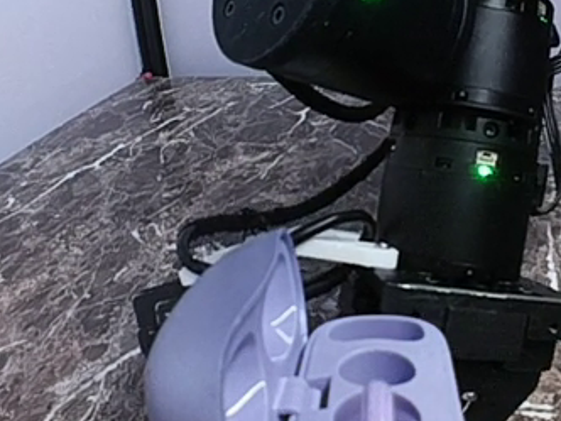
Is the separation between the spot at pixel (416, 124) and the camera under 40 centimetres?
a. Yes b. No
a. Yes
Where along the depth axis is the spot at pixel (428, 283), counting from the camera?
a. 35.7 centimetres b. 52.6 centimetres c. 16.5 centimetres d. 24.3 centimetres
c. 16.5 centimetres
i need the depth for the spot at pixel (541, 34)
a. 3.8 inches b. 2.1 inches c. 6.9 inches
c. 6.9 inches
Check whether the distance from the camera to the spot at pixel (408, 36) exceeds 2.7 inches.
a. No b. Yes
b. Yes
